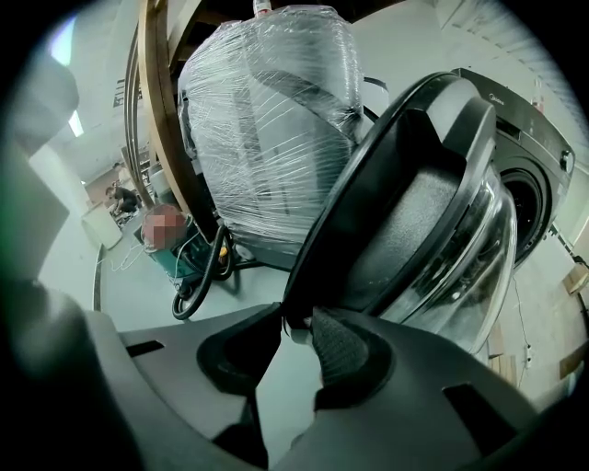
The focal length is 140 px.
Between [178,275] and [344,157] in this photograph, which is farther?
[178,275]

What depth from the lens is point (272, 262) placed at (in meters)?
0.722

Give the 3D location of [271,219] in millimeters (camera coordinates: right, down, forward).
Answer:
(-103, -69, 522)

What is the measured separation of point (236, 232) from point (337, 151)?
582 millimetres

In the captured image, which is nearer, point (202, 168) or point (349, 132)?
point (349, 132)

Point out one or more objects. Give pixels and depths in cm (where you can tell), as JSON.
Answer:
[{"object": "wrapped appliance", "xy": [267, 120], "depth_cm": 30.9}, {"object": "washing machine door", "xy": [413, 212]}]

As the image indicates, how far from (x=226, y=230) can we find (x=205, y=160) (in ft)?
1.176

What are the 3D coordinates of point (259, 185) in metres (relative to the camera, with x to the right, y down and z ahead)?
(-0.128, -0.176, 0.443)

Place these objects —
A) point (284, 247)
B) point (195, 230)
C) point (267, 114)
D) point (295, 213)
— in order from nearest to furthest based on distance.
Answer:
point (267, 114) → point (295, 213) → point (284, 247) → point (195, 230)

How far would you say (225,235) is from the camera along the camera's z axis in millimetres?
750

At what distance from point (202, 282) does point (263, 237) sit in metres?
0.319

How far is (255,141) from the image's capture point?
0.353 m

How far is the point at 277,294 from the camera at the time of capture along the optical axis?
2.168 ft

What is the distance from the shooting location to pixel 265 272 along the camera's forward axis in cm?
76.3

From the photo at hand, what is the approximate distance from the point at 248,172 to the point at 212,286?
66.6cm

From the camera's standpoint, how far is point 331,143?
12.78 inches

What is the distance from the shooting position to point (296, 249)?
587 millimetres

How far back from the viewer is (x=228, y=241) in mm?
779
